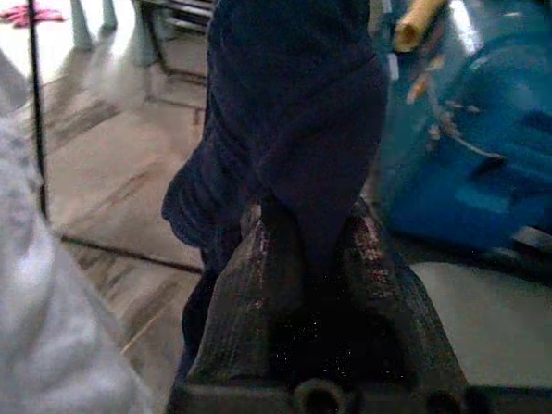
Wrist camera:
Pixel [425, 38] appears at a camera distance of 18 inches.
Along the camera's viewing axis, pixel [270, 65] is 3 inches out.
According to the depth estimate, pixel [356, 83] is 3 inches from the camera.
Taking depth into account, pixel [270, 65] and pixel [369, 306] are 2 inches apart.
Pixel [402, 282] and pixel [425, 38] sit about 19 inches from each other.
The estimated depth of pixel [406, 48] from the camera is 19 inches.
